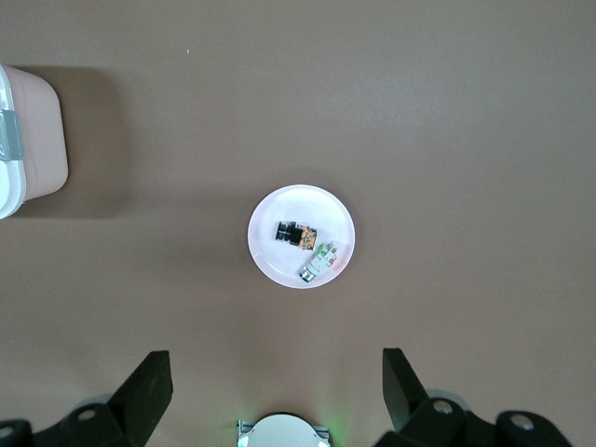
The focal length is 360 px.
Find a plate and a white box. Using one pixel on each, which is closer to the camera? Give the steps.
Plate: pixel (303, 204), depth ≈ 61.8 cm
White box: pixel (33, 168), depth ≈ 52.9 cm
Depths: 52.9 < 61.8
Closer: white box
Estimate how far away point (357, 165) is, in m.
0.604
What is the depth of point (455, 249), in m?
0.627
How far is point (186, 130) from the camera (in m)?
0.607
